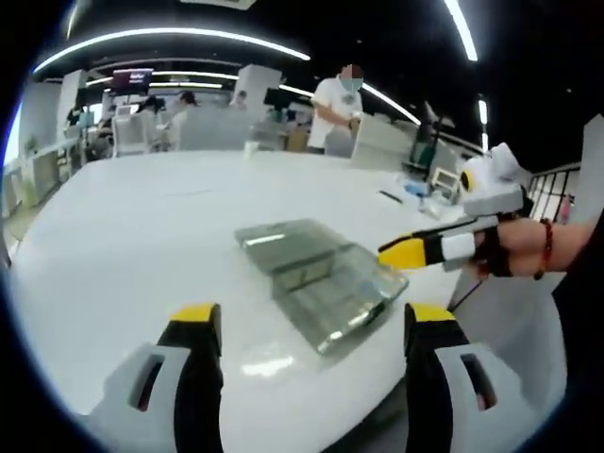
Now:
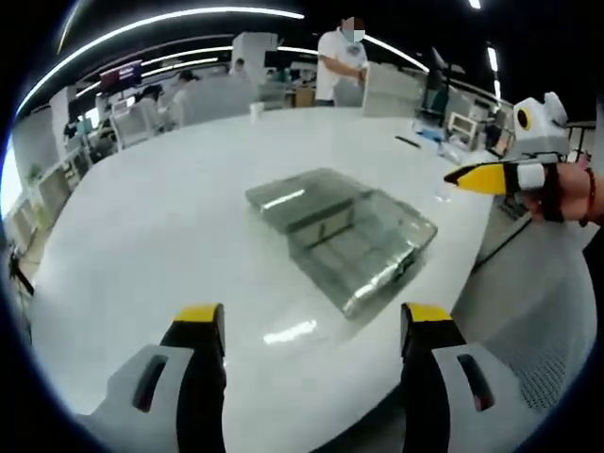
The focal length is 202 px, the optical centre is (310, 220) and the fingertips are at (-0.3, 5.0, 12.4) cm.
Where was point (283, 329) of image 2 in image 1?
[262, 361]
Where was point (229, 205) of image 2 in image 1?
[217, 239]
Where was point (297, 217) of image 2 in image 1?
[282, 262]
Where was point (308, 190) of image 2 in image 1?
[292, 237]
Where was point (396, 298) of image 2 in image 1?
[366, 342]
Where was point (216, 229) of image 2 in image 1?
[203, 260]
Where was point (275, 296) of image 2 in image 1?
[255, 331]
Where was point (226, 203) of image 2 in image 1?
[214, 236]
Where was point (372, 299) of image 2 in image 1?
[345, 341]
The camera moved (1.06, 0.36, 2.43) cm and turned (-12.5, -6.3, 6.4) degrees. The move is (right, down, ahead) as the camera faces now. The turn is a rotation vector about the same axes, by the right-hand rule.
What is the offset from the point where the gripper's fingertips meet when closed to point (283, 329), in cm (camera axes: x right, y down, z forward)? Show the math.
In image 1: (262, 361)
Lens distortion: too large to triangulate
Depth by eye: about 17.4 cm
Right of the camera: about -2.6 cm
Down from the camera: about 10.6 cm
From the fingertips = (right, down, depth) - fingertips = (-2.6, 10.6, 17.4) - (-0.3, 5.0, 12.4) = (-2.3, 5.6, 5.0) cm
If I closed now, would that point be between the fingertips? no
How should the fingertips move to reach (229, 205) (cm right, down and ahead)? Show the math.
In image 1: (217, 239)
Lens distortion: too large to triangulate
Depth by eye: about 32.2 cm
Right of the camera: about -13.7 cm
Down from the camera: about -2.5 cm
From the fingertips = (right, down, depth) - fingertips = (-13.7, -2.5, 32.2) - (-0.3, 5.0, 12.4) = (-13.4, -7.5, 19.8) cm
If I closed now, would that point be between the fingertips? no
